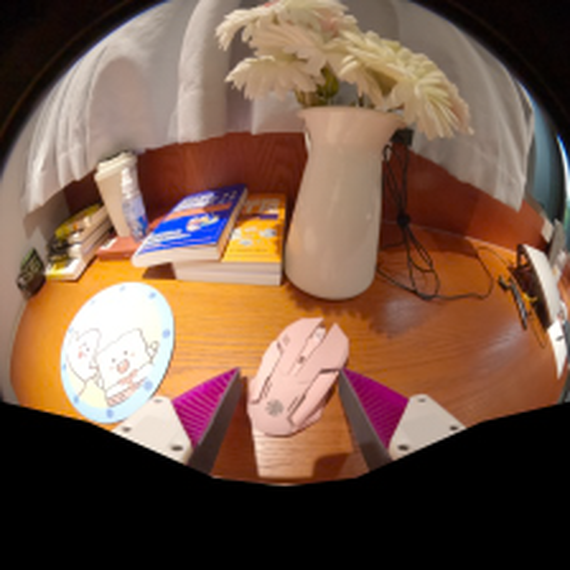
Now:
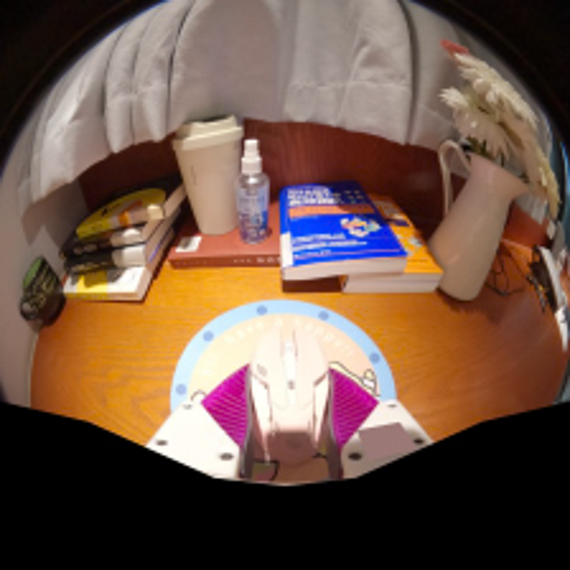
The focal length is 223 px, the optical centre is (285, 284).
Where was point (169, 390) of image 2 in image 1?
[66, 333]
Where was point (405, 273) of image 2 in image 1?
[225, 262]
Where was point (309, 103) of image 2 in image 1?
[185, 124]
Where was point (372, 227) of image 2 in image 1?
[210, 222]
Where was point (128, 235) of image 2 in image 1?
[75, 237]
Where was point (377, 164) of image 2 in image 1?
[264, 163]
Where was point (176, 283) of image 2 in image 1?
[97, 270]
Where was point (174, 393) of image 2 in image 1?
[67, 335]
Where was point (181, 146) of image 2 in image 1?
[96, 179]
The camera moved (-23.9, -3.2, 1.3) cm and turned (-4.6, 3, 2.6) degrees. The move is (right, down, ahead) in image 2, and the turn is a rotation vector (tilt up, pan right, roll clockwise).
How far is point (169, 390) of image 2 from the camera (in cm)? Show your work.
In image 1: (66, 333)
Lens distortion: too large to triangulate
Estimated depth: about 18.2 cm
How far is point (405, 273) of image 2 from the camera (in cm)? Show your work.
In image 1: (225, 262)
Lens distortion: too large to triangulate
Estimated depth: about 24.9 cm
